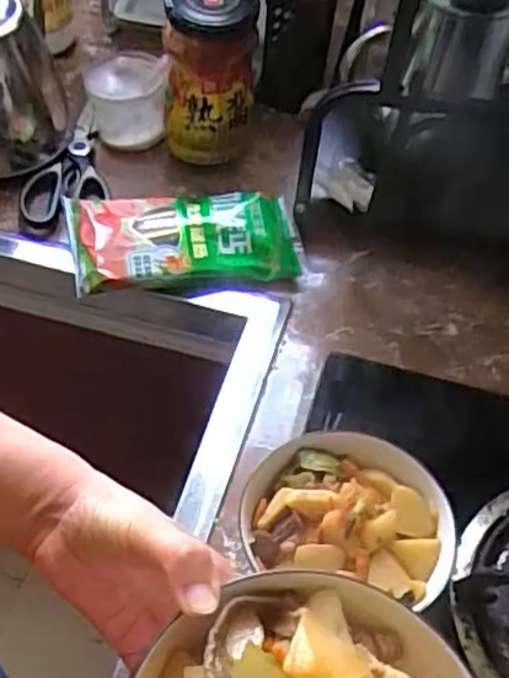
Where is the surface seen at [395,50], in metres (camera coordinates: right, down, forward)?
(0.116, -0.239, 0.691)

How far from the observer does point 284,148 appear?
2.610ft

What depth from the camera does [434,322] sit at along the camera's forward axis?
697mm

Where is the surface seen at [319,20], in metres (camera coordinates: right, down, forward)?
(0.059, -0.303, 0.789)

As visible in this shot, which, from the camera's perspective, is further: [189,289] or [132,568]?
[189,289]

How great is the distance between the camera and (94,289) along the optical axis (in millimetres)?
682

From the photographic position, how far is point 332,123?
789 millimetres

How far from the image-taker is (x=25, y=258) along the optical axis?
71.4cm

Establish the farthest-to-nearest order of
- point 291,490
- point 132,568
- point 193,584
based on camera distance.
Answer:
1. point 291,490
2. point 132,568
3. point 193,584

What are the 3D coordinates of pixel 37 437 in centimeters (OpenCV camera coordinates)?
(-10.8, 4.9, 36.7)

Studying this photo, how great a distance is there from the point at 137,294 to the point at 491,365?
321 mm

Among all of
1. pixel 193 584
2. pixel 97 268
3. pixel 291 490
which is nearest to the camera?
pixel 193 584

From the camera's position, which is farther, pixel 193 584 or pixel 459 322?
pixel 459 322

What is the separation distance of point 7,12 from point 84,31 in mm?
231

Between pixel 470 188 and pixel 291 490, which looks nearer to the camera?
pixel 291 490

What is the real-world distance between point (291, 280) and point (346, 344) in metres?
0.083

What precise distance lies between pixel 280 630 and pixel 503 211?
19.44 inches

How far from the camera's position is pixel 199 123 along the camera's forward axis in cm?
75.4

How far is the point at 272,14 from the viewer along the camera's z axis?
0.807m

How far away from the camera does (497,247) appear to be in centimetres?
71.6

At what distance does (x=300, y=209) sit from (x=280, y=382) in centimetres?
18.1

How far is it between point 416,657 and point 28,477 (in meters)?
0.193

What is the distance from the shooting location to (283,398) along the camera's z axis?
2.107 feet
